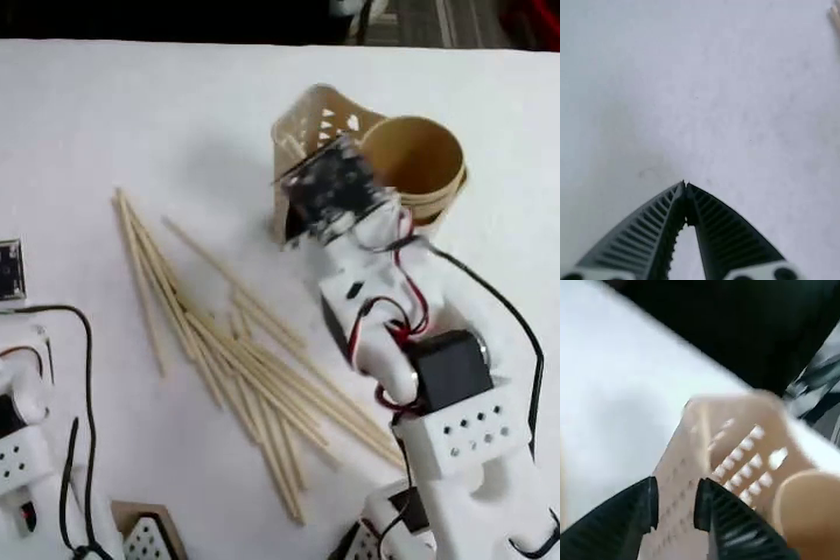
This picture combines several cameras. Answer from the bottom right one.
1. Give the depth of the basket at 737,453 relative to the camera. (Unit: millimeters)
271
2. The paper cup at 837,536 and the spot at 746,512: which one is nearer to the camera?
spot at 746,512
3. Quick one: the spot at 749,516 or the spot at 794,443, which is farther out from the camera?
spot at 794,443
